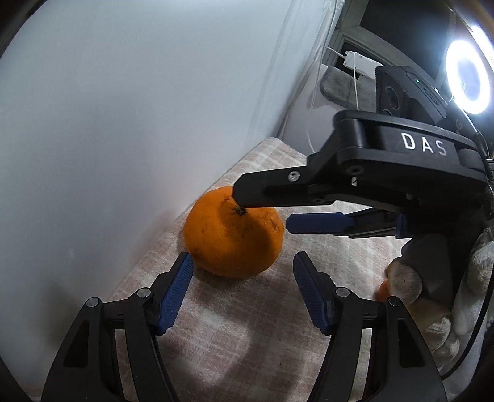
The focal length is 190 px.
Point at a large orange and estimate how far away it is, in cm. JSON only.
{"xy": [230, 240], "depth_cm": 11.2}
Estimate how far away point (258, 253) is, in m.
0.115
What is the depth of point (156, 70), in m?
0.061
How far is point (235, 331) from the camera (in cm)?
11.2
